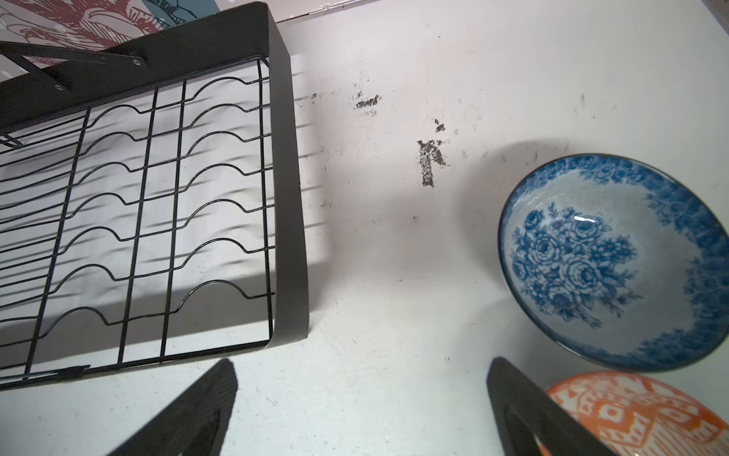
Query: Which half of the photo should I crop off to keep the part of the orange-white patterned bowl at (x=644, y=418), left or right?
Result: left
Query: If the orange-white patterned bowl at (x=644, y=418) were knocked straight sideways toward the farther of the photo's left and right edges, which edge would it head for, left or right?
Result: left
